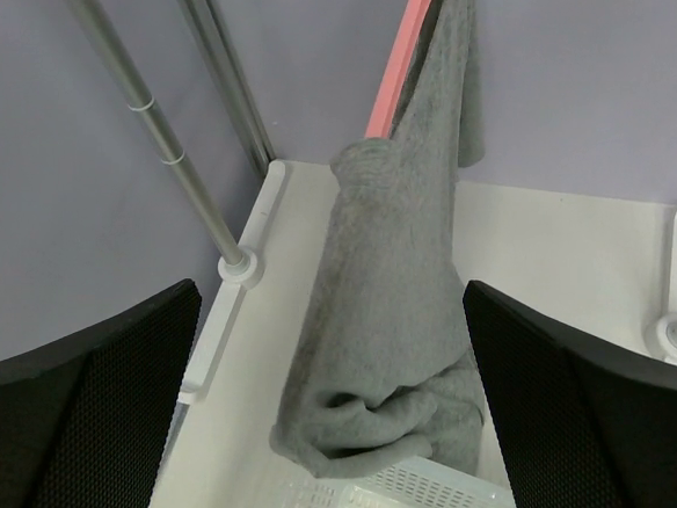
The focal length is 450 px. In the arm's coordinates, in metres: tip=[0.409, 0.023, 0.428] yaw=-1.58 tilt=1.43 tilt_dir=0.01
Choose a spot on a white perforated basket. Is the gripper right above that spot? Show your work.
White perforated basket: pixel (417, 484)
Going straight down, the gripper lands at: (347, 341)
Offset right in the picture ≈ 0.036 m
Offset up in the picture ≈ -0.036 m
Picture right, in the arm's axes = (cos(yaw), sin(yaw)) = (cos(-1.58), sin(-1.58)) = (-0.009, -1.000)
Picture up, in the arm's axes = (-sin(yaw), cos(yaw)) = (1.000, -0.009)
Move = offset right × picture right + offset up × picture up = 0.036 × (-0.009, -1.000) + (-0.036) × (1.000, -0.009) = (-0.036, -0.036) m
Goal = tip + move = (0.409, 0.023) + (-0.036, -0.036) = (0.373, -0.013) m
Length of the move = √((-0.036)² + (-0.036)²) = 0.051 m
Lined up (within 0.02 m)? 0.051 ≥ 0.02, so no
